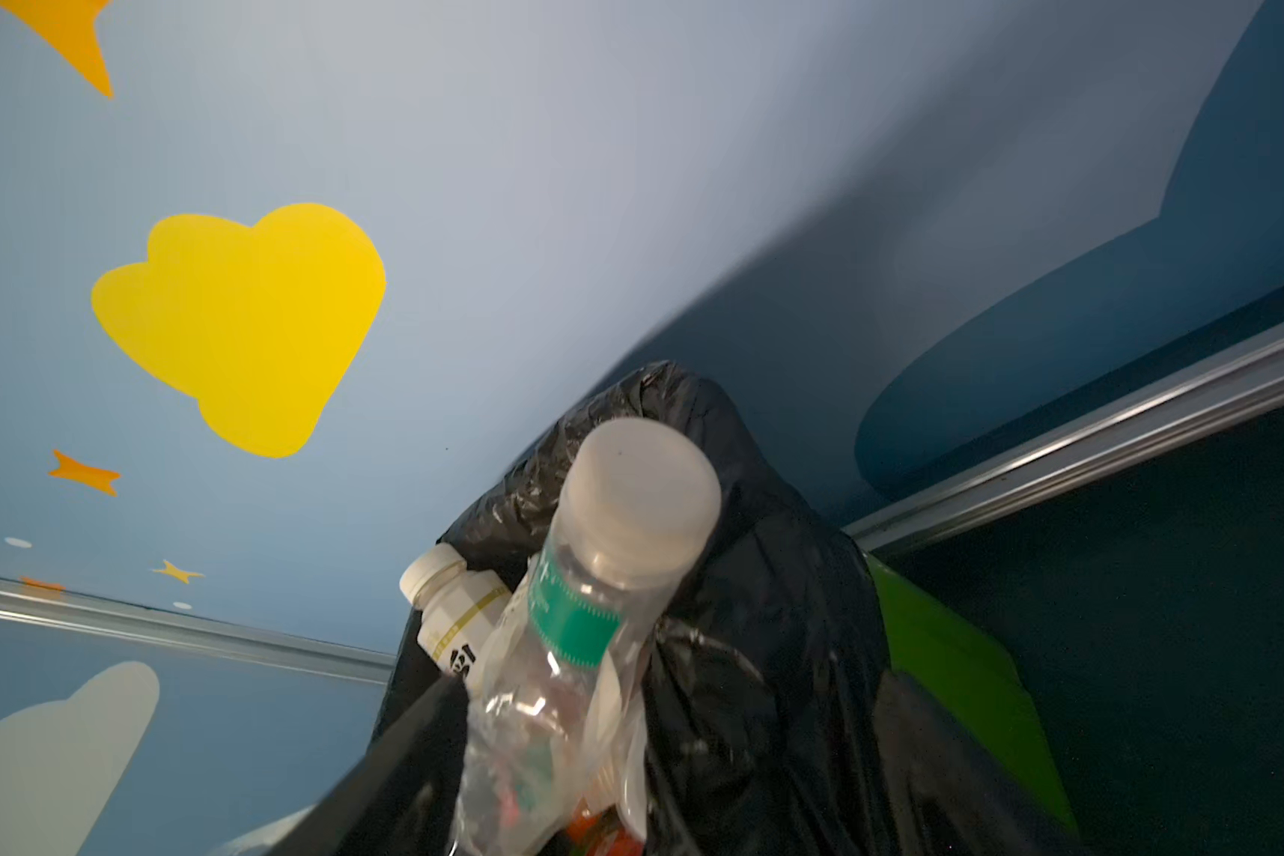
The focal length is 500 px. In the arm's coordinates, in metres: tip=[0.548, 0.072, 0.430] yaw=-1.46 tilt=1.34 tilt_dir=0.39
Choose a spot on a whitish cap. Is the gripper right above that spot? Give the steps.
Whitish cap: pixel (644, 499)
Going straight down, the gripper lands at: (1197, 840)
Error right in the image ≈ -0.006 m
Error up in the image ≈ 0.046 m
Image right, in the arm's axes = (cos(yaw), sin(yaw)) = (cos(-1.46), sin(-1.46)) = (0.111, -0.994)
Image up, in the arm's axes = (-sin(yaw), cos(yaw)) = (0.994, 0.111)
Move = error right × image right + error up × image up = -0.006 × (0.111, -0.994) + 0.046 × (0.994, 0.111) = (0.045, 0.011) m
New position = tip + move = (0.548, 0.072) + (0.045, 0.011) = (0.593, 0.083) m
Length of the move = √(0.045² + 0.011²) = 0.046 m
Lined up (within 0.02 m)? 0.046 ≥ 0.02, so no
